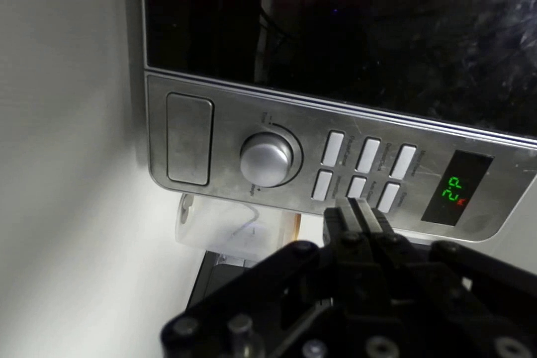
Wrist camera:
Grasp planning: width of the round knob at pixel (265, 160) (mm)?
Approx. 30 mm
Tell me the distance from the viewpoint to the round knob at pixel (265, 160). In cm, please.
Approx. 21.2 cm
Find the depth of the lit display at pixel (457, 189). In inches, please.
Approx. 9.1 in
